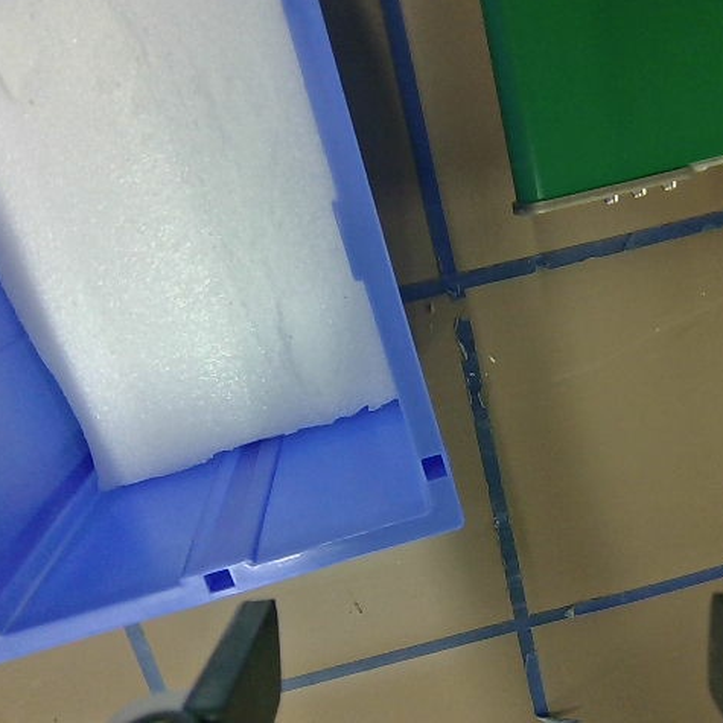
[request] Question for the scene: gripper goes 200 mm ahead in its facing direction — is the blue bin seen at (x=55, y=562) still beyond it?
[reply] No.
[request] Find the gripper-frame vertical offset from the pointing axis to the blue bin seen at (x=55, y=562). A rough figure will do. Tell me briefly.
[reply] It's 51 mm down in the gripper's frame.
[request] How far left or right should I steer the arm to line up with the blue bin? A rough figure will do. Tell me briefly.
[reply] 184 mm to the left, approximately.
